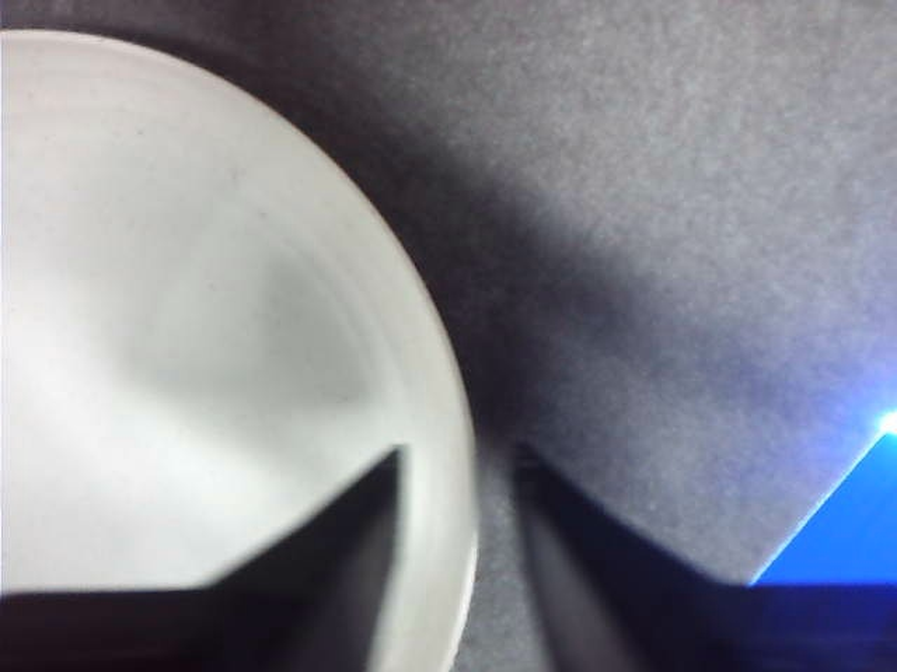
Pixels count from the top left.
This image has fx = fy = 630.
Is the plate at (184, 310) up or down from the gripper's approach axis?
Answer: up
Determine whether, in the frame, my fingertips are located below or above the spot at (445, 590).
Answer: above
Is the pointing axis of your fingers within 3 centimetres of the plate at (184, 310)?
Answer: no
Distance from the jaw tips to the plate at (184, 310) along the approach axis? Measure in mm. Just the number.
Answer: 31
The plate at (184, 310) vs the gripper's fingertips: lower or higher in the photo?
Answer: higher
